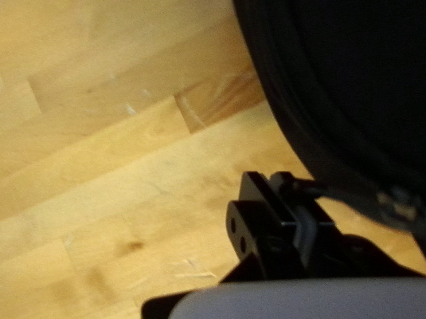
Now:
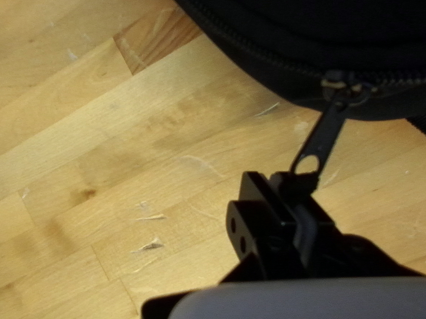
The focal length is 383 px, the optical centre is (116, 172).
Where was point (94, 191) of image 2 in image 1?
[141, 244]
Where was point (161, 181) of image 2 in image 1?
[211, 240]
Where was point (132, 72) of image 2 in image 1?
[191, 131]
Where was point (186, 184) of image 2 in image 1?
hidden
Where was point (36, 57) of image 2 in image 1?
[93, 107]
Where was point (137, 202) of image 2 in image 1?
[185, 259]
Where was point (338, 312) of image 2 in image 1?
on the gripper
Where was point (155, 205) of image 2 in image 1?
[203, 263]
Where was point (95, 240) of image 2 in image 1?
[138, 293]
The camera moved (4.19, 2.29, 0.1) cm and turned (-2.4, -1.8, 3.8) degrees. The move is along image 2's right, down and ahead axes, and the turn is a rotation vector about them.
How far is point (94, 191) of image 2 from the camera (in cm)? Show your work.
Same point in image 1: (141, 244)
Lens distortion: small
With the camera's turn undone = (141, 244) rotated by (2.4, 1.8, -3.8) degrees = (157, 225)
Disparity in x = 157 - 94 = 63 px
Pixels from centre = 157 - 116 = 41 px
Depth = (focal length * move right - pixels from centre * move ahead) / disparity = (383 * 4.19 - 41 * 0.1) / 63 = (1604.77 - 4.1) / 63 = 1600.67 / 63 = 25.4 cm
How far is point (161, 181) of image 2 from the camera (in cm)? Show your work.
Same point in image 1: (211, 240)
Lens distortion: small
With the camera's turn undone = (211, 240) rotated by (2.4, 1.8, -3.8) degrees = (227, 217)
Disparity in x = 227 - 161 = 66 px
Pixels from centre = 227 - 116 = 111 px
Depth = (focal length * move right - pixels from centre * move ahead) / disparity = (383 * 4.19 - 111 * 0.1) / 66 = (1604.77 - 11.1) / 66 = 1593.67 / 66 = 24.1 cm
